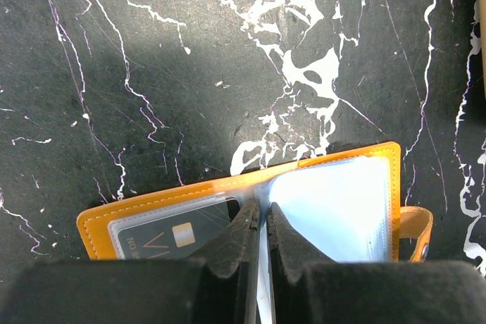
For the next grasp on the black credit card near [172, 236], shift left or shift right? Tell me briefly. Measured against the claw, the black credit card near [172, 236] lies left.
